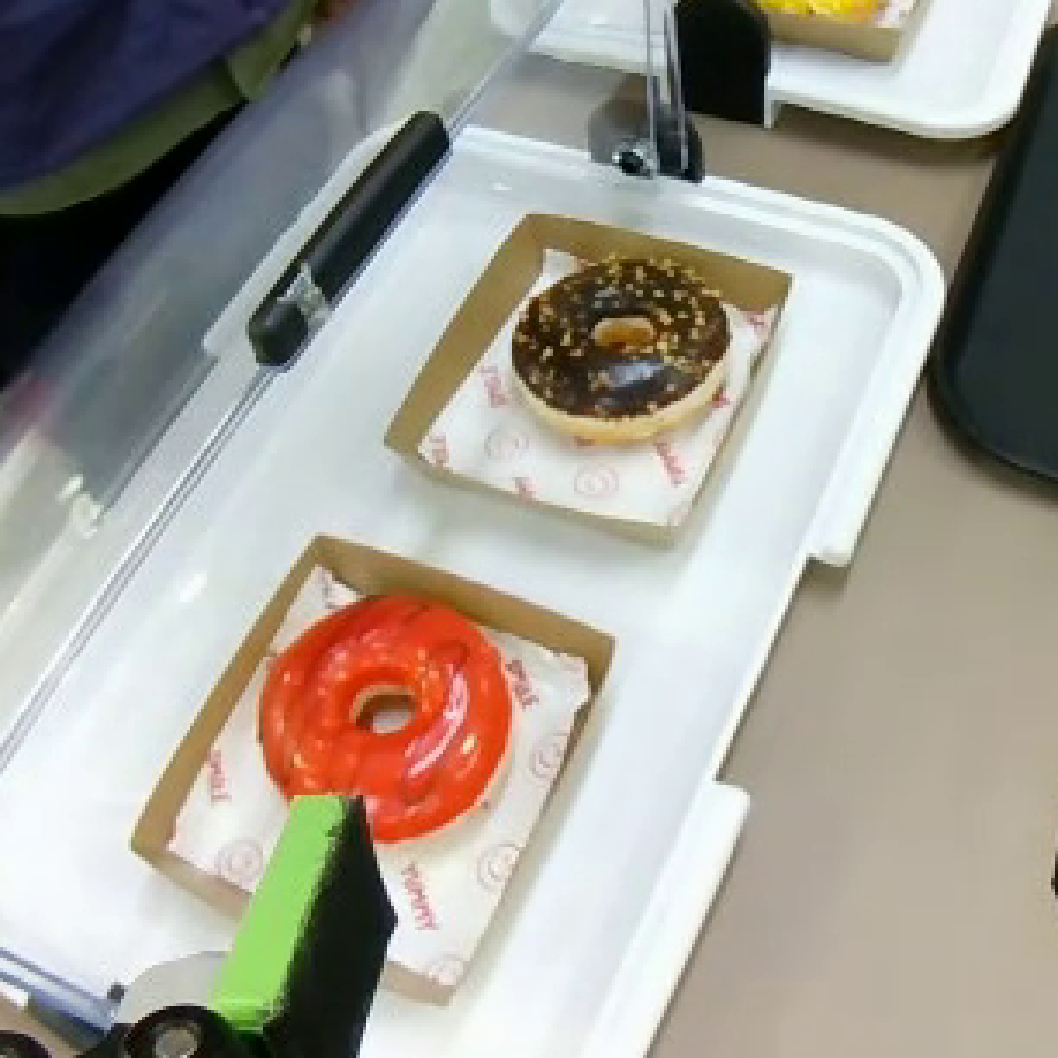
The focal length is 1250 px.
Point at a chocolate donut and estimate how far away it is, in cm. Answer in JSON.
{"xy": [617, 354], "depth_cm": 52.9}
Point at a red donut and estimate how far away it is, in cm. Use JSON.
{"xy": [395, 648], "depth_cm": 44.3}
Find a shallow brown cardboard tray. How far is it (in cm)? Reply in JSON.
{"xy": [748, 285], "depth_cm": 55.6}
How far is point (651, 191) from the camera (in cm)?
59.1
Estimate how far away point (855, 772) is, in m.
0.444
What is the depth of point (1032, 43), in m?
0.655
